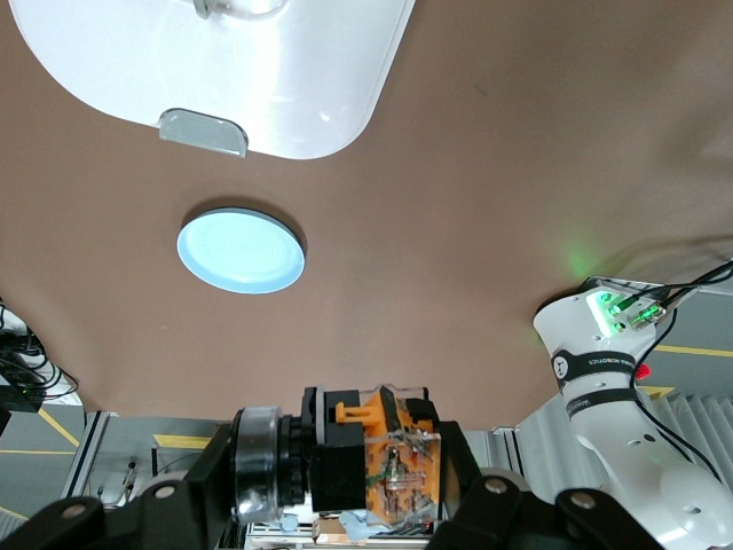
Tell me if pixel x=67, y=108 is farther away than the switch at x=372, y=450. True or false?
True.
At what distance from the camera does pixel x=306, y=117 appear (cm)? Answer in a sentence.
The camera's distance to pixel x=306, y=117 comes out to 32.9 cm.
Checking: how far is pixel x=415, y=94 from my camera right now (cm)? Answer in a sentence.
In this image, the depth of pixel x=415, y=94 is roughly 48.0 cm.
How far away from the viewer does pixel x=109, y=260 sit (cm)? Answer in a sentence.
Measured from the camera, pixel x=109, y=260 is 69.0 cm away.
